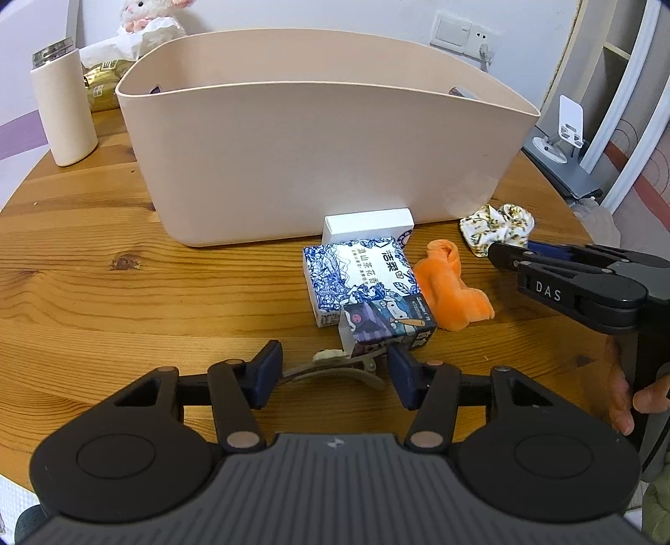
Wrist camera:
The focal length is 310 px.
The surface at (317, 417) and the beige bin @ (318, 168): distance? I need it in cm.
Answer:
About 13.1 cm
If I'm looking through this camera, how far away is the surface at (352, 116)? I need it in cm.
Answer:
About 13.8 cm
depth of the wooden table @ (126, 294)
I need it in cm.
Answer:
About 17.2 cm
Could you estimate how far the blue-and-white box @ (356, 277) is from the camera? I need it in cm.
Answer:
About 17.9 cm
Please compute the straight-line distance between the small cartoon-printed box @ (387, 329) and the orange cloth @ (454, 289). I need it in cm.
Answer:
About 5.3 cm
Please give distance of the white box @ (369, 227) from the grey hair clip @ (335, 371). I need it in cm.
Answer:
About 9.2 cm
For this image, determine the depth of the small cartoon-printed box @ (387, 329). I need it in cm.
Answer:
About 15.8 cm
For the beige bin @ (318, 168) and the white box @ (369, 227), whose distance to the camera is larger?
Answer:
The white box
